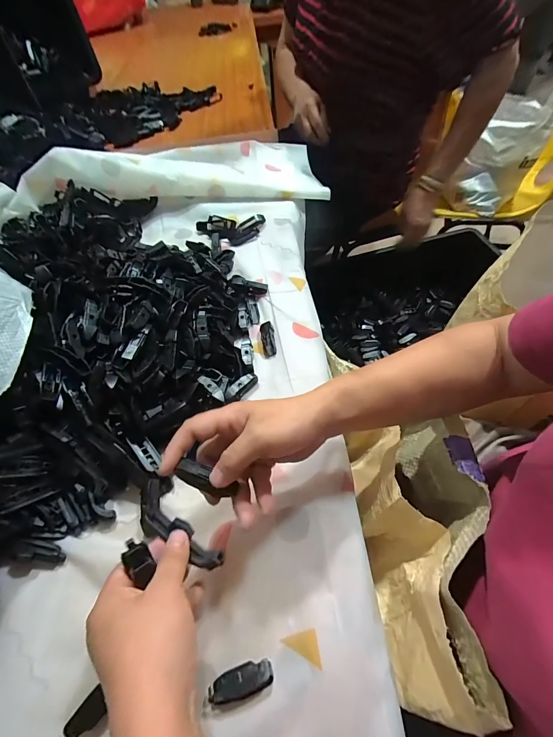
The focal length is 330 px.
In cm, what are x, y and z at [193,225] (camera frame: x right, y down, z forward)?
(-14.9, -25.8, 59.9)

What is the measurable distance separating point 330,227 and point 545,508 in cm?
79.1

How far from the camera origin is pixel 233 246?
1.878 ft

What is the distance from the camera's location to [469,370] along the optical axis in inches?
11.79

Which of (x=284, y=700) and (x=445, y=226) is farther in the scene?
(x=445, y=226)

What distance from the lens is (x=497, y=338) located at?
300 millimetres

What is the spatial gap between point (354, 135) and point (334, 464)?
0.825m

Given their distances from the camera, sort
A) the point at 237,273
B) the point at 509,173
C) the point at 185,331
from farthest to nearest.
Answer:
the point at 509,173 → the point at 237,273 → the point at 185,331

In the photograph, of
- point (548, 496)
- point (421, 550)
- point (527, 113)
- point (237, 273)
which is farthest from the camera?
point (527, 113)

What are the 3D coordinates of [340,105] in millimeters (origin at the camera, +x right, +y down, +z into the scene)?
(154, -629, 796)

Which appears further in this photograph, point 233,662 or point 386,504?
point 386,504

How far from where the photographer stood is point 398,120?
0.825 metres

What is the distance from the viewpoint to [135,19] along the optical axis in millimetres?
1399

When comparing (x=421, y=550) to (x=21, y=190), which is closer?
(x=421, y=550)

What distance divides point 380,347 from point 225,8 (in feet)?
6.417

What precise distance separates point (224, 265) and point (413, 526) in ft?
1.431

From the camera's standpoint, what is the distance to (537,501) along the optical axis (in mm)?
223

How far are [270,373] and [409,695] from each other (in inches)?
12.84

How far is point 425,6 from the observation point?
0.521m

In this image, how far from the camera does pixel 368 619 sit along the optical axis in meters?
0.287

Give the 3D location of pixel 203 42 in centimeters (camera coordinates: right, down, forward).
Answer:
(-28.5, -128.2, 130.8)

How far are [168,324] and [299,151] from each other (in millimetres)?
565

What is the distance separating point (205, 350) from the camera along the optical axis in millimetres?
414
